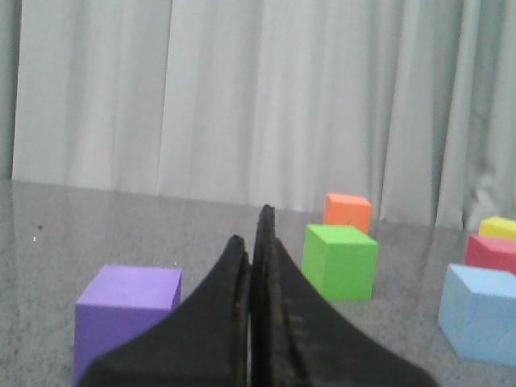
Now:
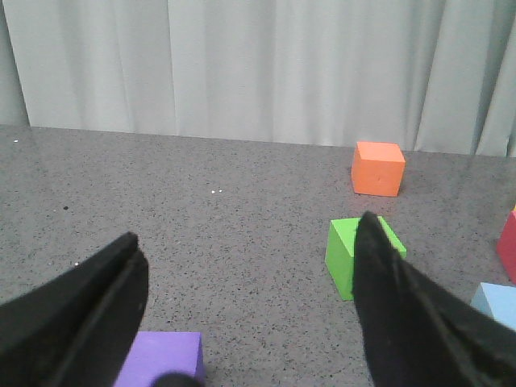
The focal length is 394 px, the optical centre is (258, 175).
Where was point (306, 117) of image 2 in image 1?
[281, 182]
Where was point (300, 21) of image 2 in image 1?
[278, 97]
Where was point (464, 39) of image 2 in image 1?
[413, 119]
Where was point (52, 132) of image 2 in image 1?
[32, 184]
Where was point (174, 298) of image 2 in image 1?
hidden
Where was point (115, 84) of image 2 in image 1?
[106, 142]
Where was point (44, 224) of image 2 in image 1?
[16, 234]
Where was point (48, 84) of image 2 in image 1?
[41, 138]
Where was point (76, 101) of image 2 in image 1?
[65, 157]
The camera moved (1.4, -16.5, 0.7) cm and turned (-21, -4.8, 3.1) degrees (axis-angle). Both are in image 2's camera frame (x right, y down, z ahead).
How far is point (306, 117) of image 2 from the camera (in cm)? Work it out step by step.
Match in image 1: (281, 182)
Lens distortion: small
Corrected for the turn = (281, 182) rotated by (21, 4.8, -3.1) degrees = (314, 29)
Parallax in y = 29 - 117 = -88 px
Pixels from centre = 29 - 175 = -146 px
Depth = (focal length * move down - pixels from centre * move ahead) / parallax = (394 * (-16.5) - (-146) * 0.7) / (-88) = (-6501 - (-102.2)) / (-88) = -6398.8 / (-88) = 72.7 cm
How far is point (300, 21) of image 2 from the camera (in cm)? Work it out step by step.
Match in image 1: (278, 97)
Lens distortion: small
Corrected for the turn = (278, 97) rotated by (21, 4.8, -3.1) degrees = (308, -77)
Parallax in y = -77 - 21 = -98 px
Pixels from centre = -77 - 175 = -252 px
Depth = (focal length * move down - pixels from centre * move ahead) / parallax = (394 * (-16.5) - (-252) * 0.7) / (-98) = (-6501 - (-176.4)) / (-98) = -6324.6 / (-98) = 64.5 cm
